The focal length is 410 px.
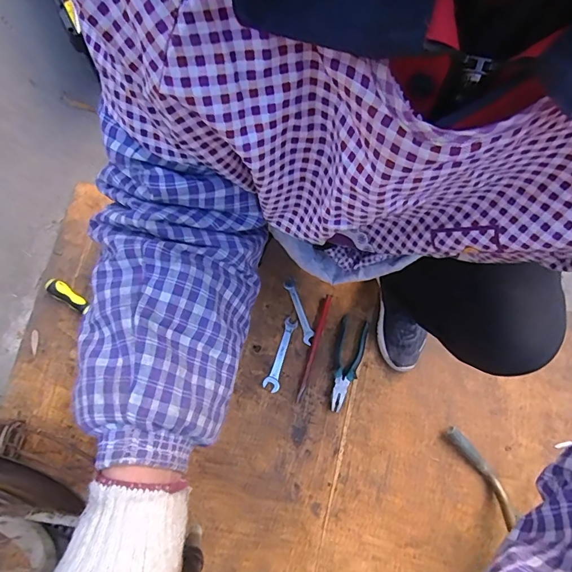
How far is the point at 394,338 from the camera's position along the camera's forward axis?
0.857 meters

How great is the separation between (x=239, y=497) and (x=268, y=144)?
0.767 m

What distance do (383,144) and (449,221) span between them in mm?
121

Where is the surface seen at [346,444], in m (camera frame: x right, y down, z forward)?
(0.124, 0.324, 0.846)

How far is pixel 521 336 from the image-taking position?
0.480m

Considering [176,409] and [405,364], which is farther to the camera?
[405,364]

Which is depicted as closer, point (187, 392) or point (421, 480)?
point (187, 392)

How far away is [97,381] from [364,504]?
2.430 feet

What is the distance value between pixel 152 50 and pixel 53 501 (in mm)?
850

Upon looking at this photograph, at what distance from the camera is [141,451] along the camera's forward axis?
251mm

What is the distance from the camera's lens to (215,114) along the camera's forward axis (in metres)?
0.191

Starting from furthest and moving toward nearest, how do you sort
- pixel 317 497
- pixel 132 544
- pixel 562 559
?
pixel 317 497 → pixel 132 544 → pixel 562 559

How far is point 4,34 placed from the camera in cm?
91.7

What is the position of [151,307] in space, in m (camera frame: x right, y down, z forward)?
(-0.088, 0.014, 0.272)

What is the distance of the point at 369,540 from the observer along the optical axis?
0.818 m

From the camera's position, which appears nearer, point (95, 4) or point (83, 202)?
point (95, 4)

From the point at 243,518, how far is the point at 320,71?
825 millimetres

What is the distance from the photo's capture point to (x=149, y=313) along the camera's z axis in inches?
10.51

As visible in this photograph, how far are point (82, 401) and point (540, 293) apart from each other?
478 millimetres

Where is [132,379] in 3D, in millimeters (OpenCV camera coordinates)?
(-94, 57, 253)

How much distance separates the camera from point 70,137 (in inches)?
35.71

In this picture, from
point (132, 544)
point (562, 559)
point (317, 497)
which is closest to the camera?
point (562, 559)

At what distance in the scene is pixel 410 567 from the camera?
81.7 cm
